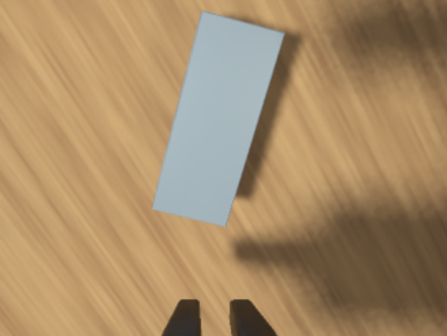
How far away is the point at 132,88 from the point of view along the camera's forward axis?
16.5 cm

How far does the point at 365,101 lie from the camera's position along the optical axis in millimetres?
174

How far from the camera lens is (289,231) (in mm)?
188

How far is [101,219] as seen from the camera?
0.588 feet

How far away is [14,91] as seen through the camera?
0.528 feet

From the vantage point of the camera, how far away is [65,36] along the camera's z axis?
0.515 ft

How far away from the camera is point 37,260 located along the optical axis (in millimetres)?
182

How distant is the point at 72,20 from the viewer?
15.6 centimetres

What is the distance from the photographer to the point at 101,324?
19.4cm

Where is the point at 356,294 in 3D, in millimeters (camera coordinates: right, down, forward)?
(58, 56, 199)
